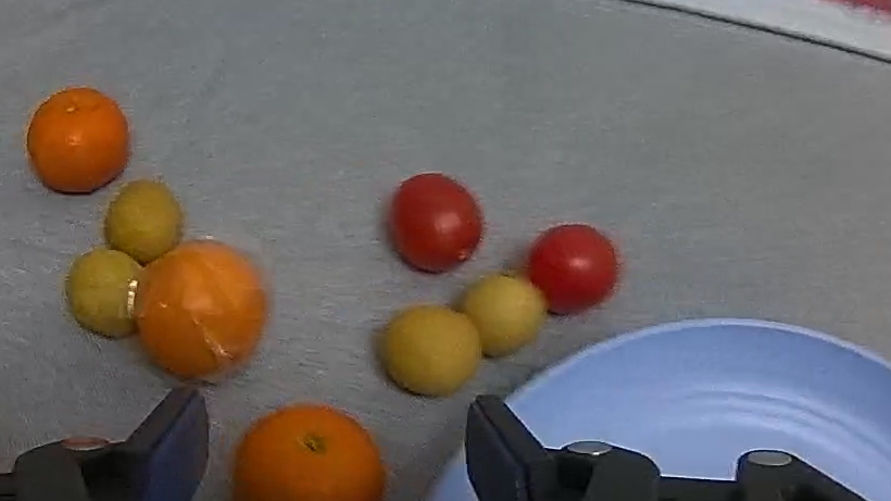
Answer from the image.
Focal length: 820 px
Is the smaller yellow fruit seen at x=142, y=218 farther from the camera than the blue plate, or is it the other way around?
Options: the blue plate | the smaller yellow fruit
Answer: the smaller yellow fruit
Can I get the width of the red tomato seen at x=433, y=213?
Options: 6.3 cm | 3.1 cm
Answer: 3.1 cm
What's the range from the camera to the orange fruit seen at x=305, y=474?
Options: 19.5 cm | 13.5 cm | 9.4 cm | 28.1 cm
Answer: 19.5 cm
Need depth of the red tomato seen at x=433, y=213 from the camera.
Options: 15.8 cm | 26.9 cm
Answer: 26.9 cm
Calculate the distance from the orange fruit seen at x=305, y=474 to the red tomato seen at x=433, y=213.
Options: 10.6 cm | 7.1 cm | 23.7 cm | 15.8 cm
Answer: 10.6 cm
